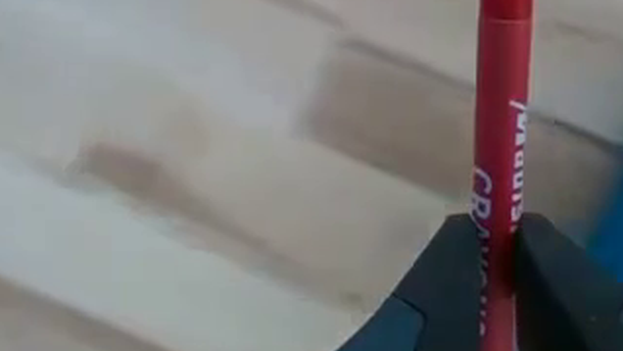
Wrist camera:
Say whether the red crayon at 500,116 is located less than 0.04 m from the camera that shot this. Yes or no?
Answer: No.
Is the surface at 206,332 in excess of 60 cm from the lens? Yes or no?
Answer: No.
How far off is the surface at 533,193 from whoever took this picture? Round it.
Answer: 0.22 m.
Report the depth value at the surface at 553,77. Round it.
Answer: 0.21 m.
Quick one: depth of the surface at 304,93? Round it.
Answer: 0.23 m.
